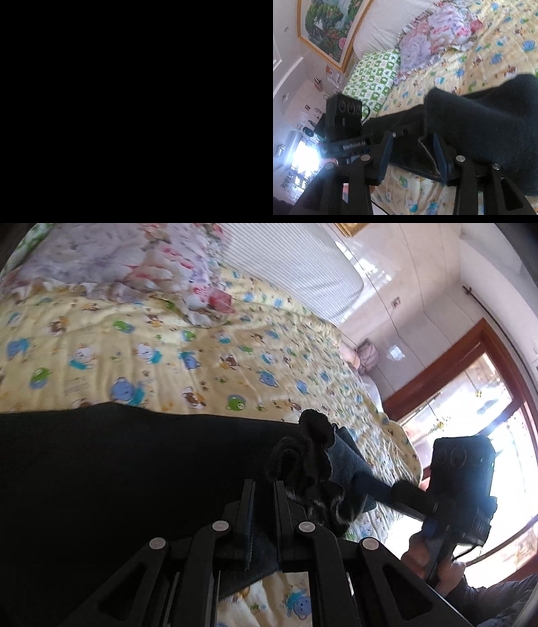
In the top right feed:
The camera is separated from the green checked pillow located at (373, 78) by 64.3 cm.
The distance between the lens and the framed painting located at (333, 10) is 74.2 cm.
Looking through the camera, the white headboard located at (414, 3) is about 43.2 cm away.
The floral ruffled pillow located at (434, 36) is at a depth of 38.7 cm.
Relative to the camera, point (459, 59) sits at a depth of 31.3 cm.
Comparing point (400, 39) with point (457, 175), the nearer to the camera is point (457, 175).
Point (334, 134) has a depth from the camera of 17.1 cm.
